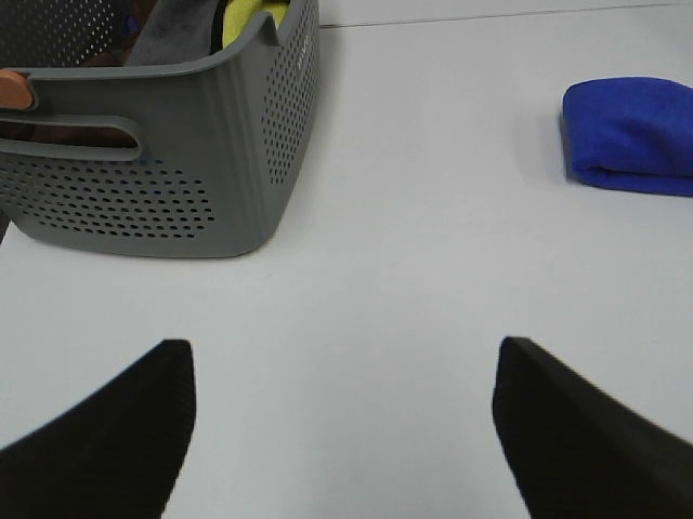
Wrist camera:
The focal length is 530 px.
- tool tip to the towel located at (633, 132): 44.0 centimeters
